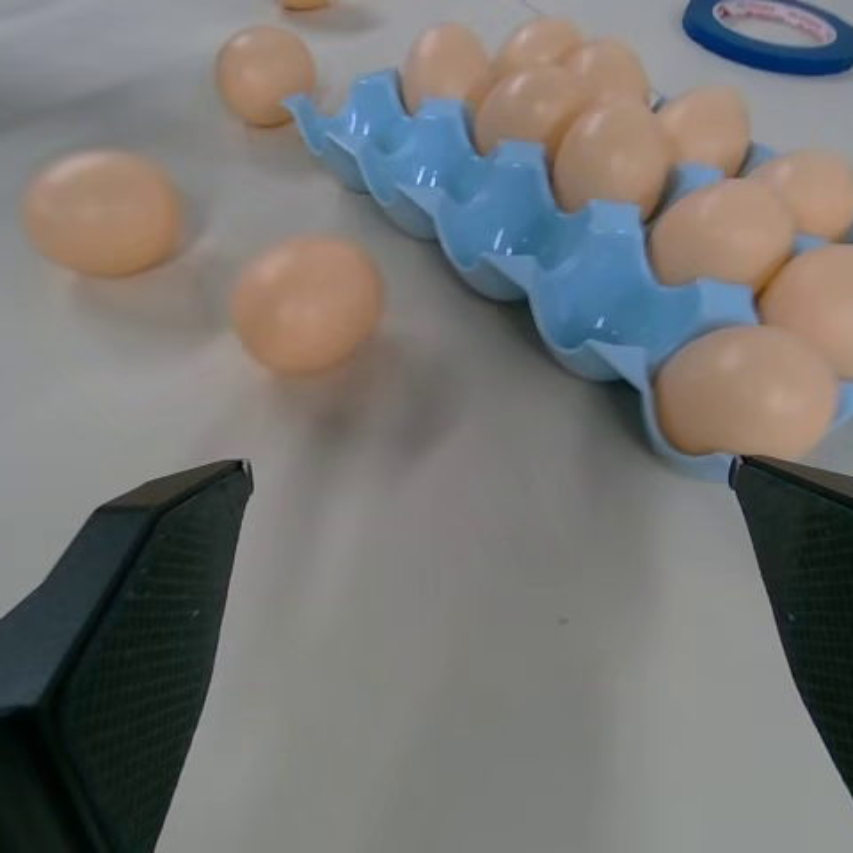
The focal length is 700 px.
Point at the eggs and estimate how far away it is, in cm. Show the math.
Position in the image: (306, 302)
Edge pixels: (239, 339), (376, 270)
Apparent size = sqrt((376 - 239)**2 + (339 - 270)**2) = 153 px
Physical size ~ 4.7 cm
Distance = focal length * physical size / apparent size = 700 * 4.7 / 153 = 21.5 cm
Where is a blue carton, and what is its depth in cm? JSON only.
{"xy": [585, 294], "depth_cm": 22.9}
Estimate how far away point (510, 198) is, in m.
0.249
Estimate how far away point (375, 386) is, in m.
0.229
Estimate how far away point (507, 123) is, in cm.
28.0
